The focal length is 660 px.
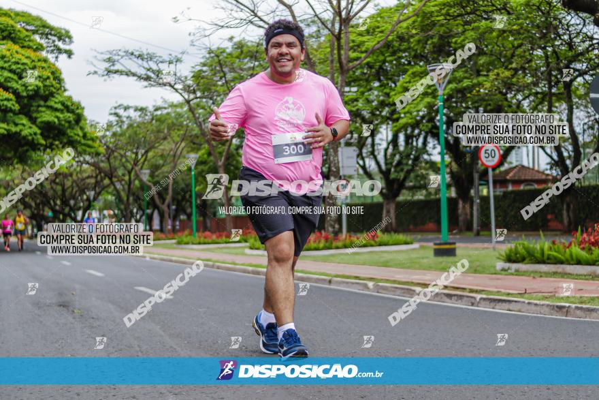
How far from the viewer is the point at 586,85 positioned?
2639 centimetres

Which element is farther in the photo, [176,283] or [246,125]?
[176,283]

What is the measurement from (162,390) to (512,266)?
8634mm

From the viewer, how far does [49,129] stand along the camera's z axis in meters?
27.8

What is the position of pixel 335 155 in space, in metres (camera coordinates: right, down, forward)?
(1.08, -1.33, 19.62)

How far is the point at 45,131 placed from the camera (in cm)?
2769

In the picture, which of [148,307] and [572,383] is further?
[148,307]

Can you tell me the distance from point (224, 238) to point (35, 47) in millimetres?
11897

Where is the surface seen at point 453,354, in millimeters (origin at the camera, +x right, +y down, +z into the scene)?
(1134, 1131, 4871)

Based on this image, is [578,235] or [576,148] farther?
[576,148]

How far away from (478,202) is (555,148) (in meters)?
4.62

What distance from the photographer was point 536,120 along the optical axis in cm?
2578

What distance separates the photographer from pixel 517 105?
95.0 ft

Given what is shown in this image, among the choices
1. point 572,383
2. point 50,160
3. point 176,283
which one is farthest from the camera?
point 50,160

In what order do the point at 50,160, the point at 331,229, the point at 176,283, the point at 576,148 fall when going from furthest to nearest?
the point at 50,160, the point at 576,148, the point at 331,229, the point at 176,283

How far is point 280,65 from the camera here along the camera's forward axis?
4.37m

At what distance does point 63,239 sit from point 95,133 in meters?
9.19

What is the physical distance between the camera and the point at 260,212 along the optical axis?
4352mm

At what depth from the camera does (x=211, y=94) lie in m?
29.4

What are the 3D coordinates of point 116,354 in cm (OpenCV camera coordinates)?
(-138, 117, 500)

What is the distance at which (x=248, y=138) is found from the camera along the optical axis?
180 inches

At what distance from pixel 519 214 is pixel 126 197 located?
81.6 ft

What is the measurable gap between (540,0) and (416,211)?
20.3 meters
